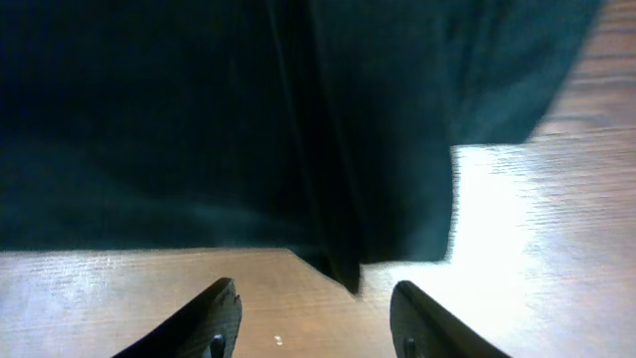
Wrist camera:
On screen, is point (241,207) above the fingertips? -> Yes
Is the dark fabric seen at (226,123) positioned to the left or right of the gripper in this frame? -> Left
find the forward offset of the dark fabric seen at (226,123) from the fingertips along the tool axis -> 0.024 metres
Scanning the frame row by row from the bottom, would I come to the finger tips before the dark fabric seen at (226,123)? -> Yes
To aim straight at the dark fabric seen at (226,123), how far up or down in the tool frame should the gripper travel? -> 0.045 metres up
